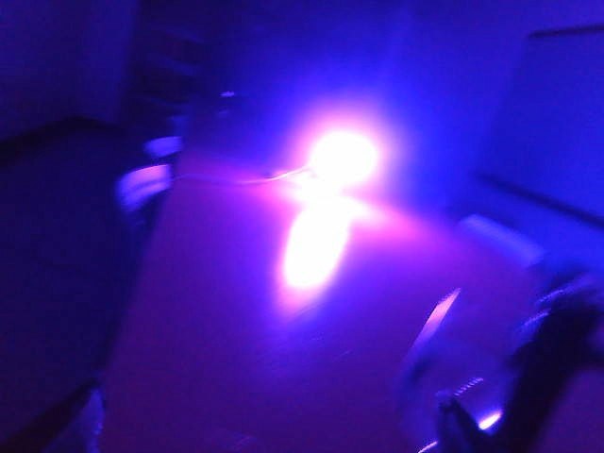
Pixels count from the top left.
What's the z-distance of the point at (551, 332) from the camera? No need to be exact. 0.5 m
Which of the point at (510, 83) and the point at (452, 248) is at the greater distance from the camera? the point at (510, 83)
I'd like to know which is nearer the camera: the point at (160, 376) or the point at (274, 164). the point at (160, 376)
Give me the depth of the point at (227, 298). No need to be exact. 0.7 m
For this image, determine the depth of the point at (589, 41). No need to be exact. 2.1 m
